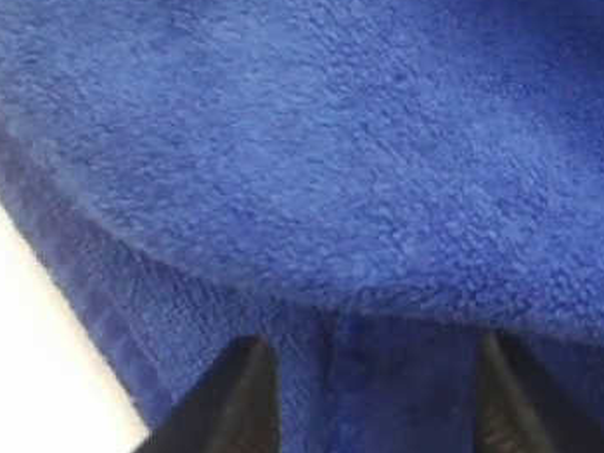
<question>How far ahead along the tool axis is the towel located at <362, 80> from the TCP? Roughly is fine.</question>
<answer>1 centimetre</answer>
